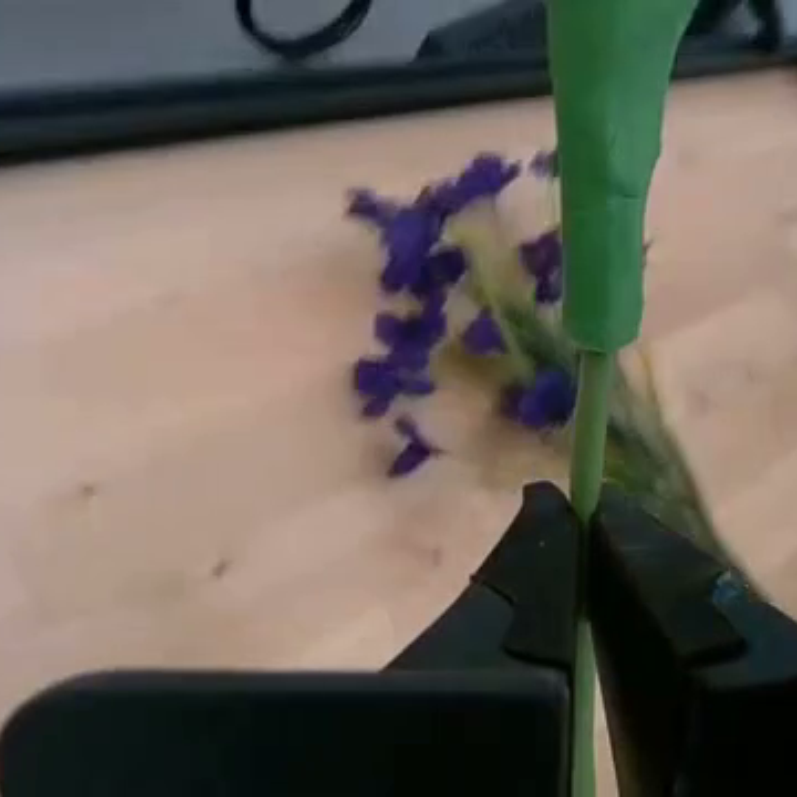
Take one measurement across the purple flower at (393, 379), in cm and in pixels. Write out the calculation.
True size: about 2.5 cm
Endpoints: (358, 391), (415, 372)
Size in pixels = sqrt((415 - 358)^2 + (391 - 372)^2) = 60 px
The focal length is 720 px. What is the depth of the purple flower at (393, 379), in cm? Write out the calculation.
Depth = focal length * true size / size in pixels = 720 * 2.5 / 60 = 30.0 cm
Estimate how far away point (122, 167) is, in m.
0.284
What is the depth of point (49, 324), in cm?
25.2
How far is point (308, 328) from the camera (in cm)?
30.1
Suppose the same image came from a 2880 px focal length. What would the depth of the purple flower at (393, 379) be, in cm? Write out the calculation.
Depth = focal length * true size / size in pixels = 2880 * 2.5 / 60 = 120.0 cm
